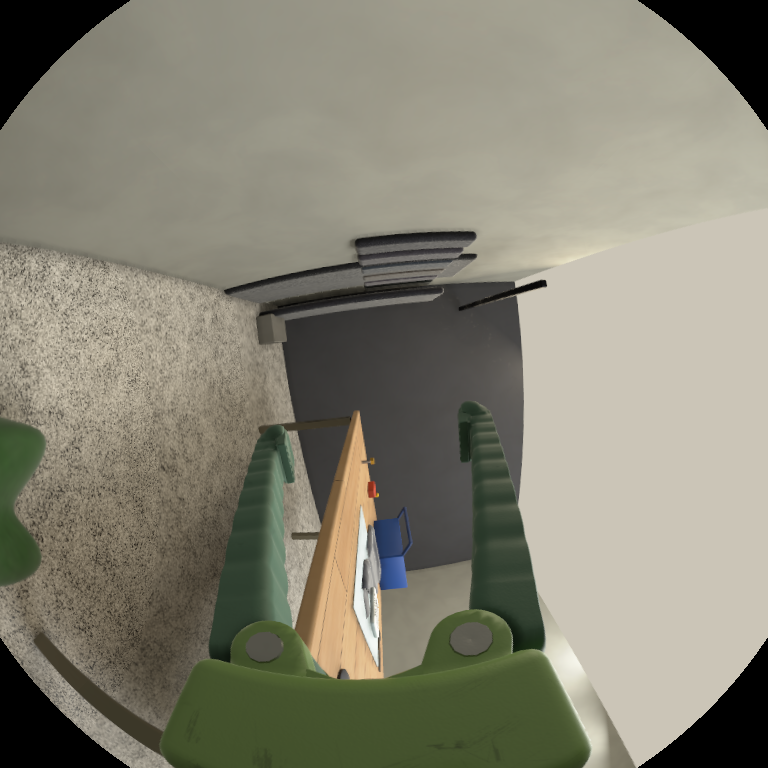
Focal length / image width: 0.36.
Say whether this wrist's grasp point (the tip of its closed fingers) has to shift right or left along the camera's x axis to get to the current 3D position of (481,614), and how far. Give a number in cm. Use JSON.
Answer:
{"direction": "right", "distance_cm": 3.0}

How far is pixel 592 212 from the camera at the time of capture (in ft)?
2.377

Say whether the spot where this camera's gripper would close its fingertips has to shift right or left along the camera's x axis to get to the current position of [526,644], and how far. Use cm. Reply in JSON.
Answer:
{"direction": "right", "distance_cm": 4.0}

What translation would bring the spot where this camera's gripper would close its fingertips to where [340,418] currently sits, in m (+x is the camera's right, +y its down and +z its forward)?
(-0.276, 0.181, 1.559)

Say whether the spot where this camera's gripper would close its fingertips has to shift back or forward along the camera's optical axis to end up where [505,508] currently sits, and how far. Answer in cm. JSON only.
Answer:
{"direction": "back", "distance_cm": 14.1}

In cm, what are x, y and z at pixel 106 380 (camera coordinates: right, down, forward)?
(-90.5, -1.1, 58.0)

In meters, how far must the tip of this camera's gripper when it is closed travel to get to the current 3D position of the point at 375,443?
2.512

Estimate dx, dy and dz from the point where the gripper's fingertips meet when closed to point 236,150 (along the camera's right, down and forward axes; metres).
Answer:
(-0.292, -0.519, 0.135)

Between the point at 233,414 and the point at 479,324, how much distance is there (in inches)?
87.47

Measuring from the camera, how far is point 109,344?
0.597m

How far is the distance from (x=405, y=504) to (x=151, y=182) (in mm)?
3122

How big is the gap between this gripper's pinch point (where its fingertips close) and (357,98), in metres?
0.545

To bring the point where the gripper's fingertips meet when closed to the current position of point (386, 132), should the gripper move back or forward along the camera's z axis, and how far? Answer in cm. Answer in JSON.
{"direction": "forward", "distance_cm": 17.8}

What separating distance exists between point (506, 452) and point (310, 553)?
2.280 meters

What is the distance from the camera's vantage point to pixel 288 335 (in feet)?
8.147

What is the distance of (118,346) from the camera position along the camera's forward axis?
0.641 meters

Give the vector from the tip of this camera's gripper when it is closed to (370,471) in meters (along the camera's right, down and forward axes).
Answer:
(-0.129, 0.848, 2.502)

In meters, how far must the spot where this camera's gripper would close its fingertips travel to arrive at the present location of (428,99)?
0.569

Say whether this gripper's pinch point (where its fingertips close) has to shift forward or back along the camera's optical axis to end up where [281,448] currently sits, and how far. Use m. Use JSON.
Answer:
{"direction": "back", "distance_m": 0.043}

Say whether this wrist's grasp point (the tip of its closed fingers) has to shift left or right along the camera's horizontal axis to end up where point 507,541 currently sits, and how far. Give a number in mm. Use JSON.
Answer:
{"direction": "right", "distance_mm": 47}
